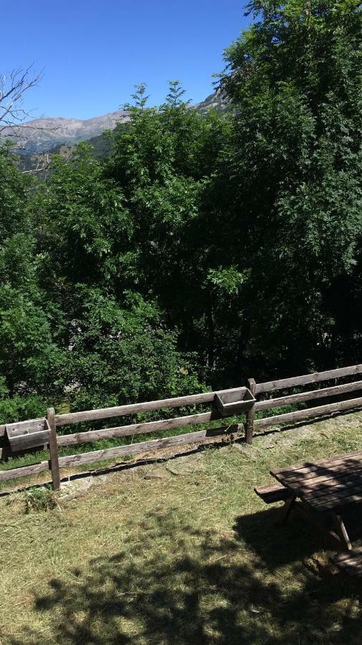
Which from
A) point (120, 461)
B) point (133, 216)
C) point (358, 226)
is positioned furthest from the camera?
point (133, 216)

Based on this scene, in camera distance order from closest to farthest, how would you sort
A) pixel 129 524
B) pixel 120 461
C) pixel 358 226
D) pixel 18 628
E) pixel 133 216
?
1. pixel 18 628
2. pixel 129 524
3. pixel 120 461
4. pixel 358 226
5. pixel 133 216

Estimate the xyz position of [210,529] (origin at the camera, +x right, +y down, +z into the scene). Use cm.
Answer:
(36, 253, 561)

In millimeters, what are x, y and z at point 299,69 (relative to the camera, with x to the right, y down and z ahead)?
(2912, -6231, 11309)

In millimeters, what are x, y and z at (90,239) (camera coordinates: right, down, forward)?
(-2220, -2019, 11213)

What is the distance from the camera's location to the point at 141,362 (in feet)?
32.6

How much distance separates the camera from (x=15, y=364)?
10382 mm

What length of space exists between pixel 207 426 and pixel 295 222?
454cm

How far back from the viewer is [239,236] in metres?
12.0

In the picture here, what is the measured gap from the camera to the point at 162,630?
4.15 meters

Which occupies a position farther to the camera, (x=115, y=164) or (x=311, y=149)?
(x=115, y=164)

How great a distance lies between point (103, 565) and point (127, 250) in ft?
27.2

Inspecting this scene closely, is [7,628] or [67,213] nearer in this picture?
[7,628]

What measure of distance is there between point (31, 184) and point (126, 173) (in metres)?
5.78

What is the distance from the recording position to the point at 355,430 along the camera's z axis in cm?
828

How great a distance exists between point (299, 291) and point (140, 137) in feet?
19.0

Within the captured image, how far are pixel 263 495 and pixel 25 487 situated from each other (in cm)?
352

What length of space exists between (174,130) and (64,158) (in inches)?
147

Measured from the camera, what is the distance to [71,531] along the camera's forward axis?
18.6ft

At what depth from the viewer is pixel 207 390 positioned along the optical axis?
35.1 ft

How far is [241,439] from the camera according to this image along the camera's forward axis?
25.8 feet

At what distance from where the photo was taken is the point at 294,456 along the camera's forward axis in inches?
291
